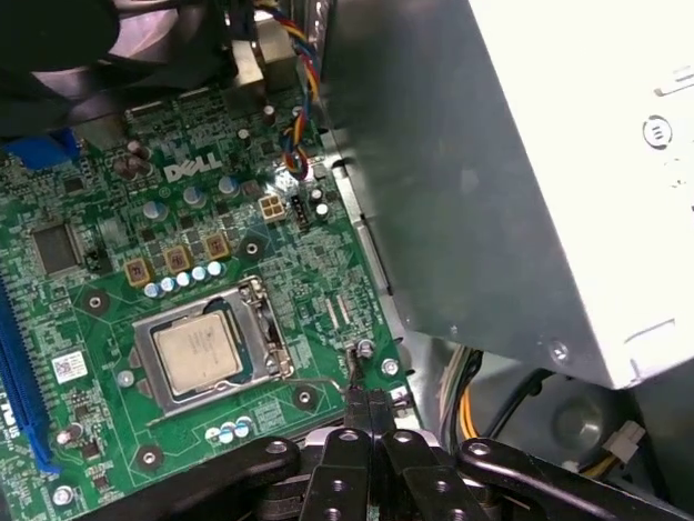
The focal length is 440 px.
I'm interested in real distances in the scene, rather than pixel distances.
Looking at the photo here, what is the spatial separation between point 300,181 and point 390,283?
0.068 metres

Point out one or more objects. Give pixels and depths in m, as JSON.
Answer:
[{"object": "green motherboard", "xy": [94, 227], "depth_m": 0.203}, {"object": "grey power-supply box", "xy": [493, 182], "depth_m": 0.093}]

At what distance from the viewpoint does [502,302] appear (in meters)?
0.108

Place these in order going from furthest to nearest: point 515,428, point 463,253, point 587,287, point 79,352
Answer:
point 515,428, point 79,352, point 463,253, point 587,287

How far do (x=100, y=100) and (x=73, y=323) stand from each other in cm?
10.2

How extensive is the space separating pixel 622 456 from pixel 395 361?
4.99 inches

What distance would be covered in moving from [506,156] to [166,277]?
0.553 ft

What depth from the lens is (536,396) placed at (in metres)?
0.233

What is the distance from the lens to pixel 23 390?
0.605ft

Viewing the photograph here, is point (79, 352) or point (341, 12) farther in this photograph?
point (79, 352)

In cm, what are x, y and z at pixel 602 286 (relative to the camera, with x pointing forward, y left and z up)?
(7.8, -4.6, -0.5)

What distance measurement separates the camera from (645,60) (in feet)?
0.269

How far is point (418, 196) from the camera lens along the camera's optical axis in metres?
0.142

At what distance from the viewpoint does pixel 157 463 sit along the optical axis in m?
0.198

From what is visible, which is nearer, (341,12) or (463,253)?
(463,253)

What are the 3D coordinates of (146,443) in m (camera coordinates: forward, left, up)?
(0.198, 0.092, -0.084)

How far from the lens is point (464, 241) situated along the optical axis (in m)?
0.119

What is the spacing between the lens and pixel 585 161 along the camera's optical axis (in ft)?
0.260
